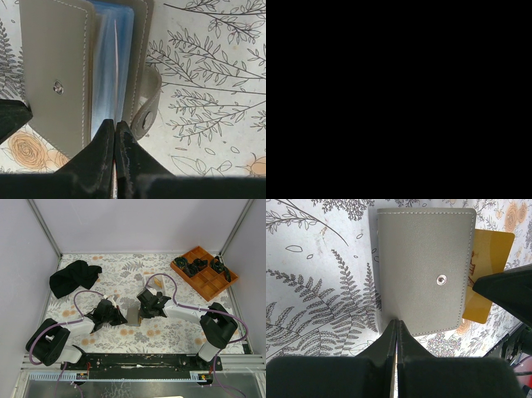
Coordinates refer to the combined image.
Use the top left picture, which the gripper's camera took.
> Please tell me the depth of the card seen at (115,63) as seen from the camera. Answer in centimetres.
16 cm
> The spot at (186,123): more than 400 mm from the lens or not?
no
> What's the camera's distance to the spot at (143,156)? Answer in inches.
4 in
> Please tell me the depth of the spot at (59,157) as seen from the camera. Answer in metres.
0.23 m
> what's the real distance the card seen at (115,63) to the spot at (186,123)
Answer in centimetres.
6 cm
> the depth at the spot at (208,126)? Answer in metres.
0.18 m
